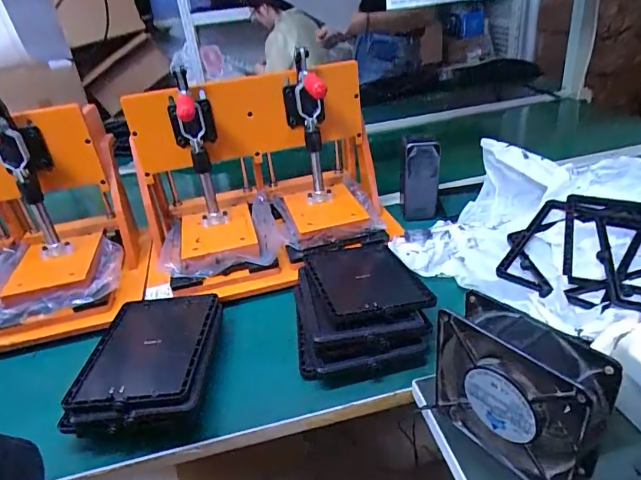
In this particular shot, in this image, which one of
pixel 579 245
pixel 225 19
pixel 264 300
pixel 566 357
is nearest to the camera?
pixel 566 357

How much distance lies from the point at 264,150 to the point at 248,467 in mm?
850

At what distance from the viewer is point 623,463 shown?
35.3 cm

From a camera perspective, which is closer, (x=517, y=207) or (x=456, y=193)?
(x=517, y=207)

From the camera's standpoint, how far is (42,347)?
57.0 centimetres

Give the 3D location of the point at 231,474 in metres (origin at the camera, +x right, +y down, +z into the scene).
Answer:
(-0.224, 0.590, 1.145)

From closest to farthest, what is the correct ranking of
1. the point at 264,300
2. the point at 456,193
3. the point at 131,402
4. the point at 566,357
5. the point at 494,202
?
the point at 566,357 < the point at 131,402 < the point at 264,300 < the point at 494,202 < the point at 456,193

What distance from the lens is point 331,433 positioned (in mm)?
1138

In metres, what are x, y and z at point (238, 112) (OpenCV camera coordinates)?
(-0.118, -0.182, 0.652)

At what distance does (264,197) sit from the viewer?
0.744 m

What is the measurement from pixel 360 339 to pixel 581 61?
1066 mm

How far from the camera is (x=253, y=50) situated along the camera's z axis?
244.0 cm

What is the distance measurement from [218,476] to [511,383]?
104.5 centimetres

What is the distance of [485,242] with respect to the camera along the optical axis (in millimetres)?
607

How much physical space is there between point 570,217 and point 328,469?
87.4 cm

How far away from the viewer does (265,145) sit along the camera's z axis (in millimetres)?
689

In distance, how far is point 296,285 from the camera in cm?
60.0

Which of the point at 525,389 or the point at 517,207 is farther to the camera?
the point at 517,207

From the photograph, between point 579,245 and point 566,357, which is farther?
point 579,245

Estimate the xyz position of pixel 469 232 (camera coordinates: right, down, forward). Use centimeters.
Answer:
(20.4, -1.0, 62.4)

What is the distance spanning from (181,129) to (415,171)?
1.158 feet

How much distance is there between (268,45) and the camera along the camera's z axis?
2.233m

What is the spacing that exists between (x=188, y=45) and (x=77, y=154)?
2.210 metres
